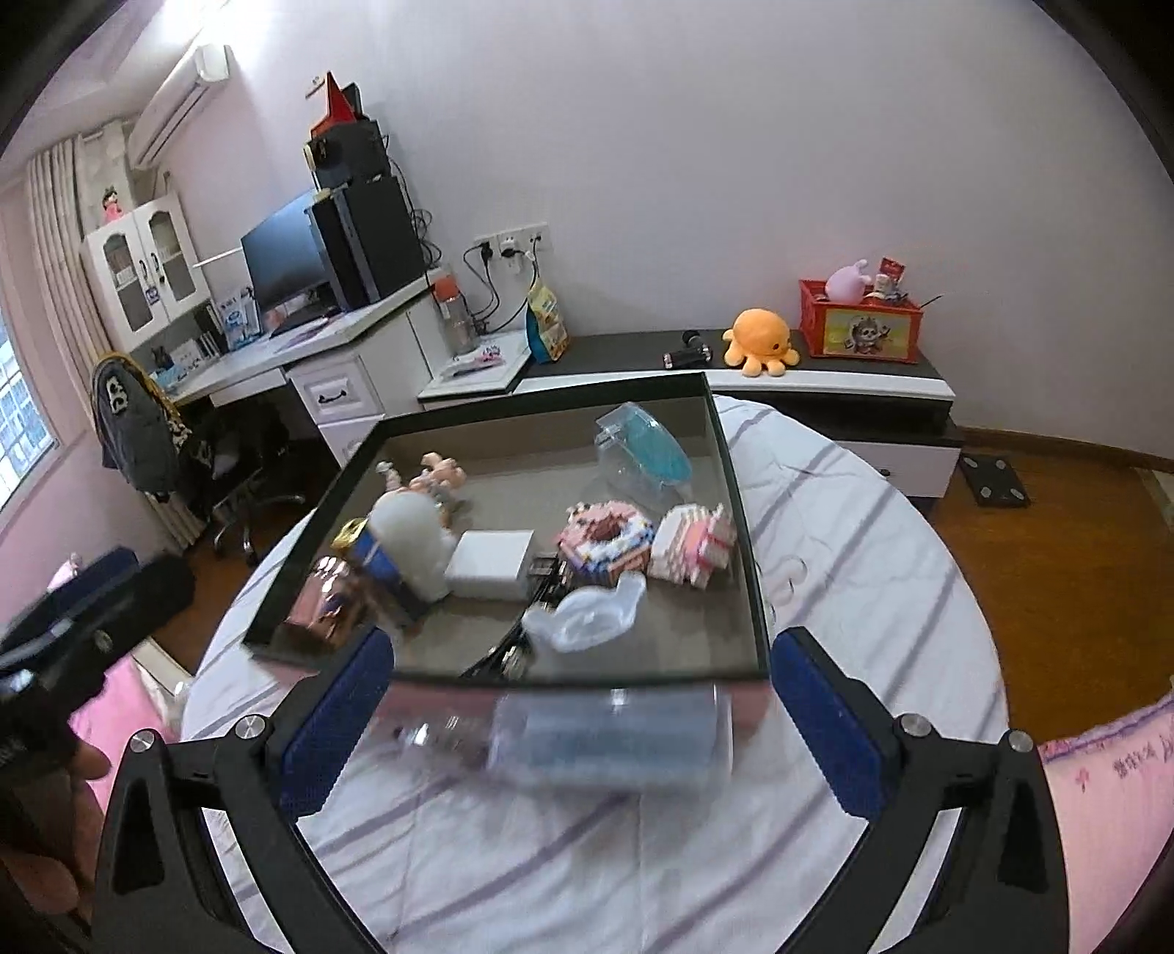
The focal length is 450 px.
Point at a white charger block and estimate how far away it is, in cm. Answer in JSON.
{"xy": [490, 563], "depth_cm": 25.6}
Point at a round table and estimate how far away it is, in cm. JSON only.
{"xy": [844, 588], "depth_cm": 21.8}
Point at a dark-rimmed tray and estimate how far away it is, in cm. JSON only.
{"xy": [742, 514], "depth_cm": 20.6}
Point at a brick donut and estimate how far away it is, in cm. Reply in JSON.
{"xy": [606, 540], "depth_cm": 25.7}
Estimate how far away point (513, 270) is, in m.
1.279
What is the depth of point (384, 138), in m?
0.978
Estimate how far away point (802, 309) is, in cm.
111.2
